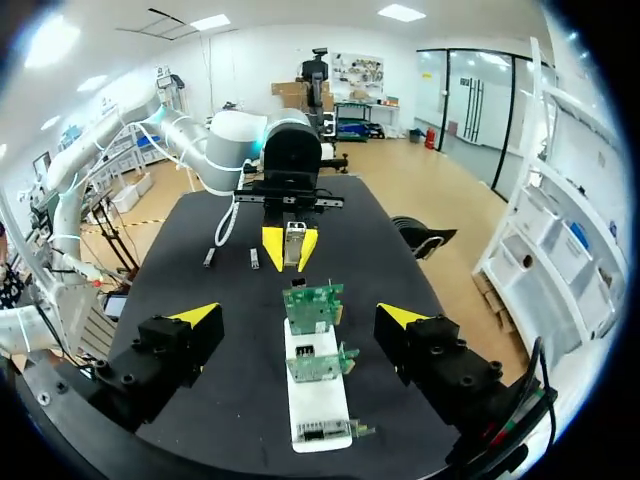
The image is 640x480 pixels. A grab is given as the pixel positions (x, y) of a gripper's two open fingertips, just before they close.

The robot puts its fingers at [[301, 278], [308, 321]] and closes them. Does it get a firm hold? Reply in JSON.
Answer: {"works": true}

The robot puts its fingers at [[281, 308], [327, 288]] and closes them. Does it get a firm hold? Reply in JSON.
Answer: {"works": false, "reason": "slips"}

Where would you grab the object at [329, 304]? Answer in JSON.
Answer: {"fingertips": [[275, 306], [349, 298]]}

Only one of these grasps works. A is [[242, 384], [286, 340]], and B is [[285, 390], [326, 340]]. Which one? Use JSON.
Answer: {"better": "B", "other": "misses"}

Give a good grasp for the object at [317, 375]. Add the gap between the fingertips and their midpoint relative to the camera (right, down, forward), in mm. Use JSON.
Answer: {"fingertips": [[276, 362], [365, 357]], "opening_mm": 88, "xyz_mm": [14, 124, 176]}

